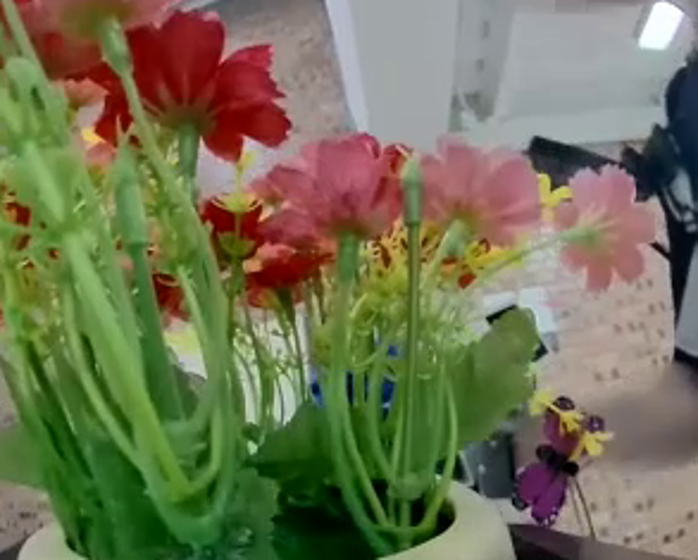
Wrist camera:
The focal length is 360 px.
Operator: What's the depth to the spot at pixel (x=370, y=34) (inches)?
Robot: 51.8
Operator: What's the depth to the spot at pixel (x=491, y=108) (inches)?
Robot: 80.2
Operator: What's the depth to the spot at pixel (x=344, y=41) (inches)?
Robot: 59.1
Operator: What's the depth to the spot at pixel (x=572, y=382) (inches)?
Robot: 57.1
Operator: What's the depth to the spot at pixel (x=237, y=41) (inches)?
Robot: 110.9
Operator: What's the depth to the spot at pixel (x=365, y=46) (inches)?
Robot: 53.6
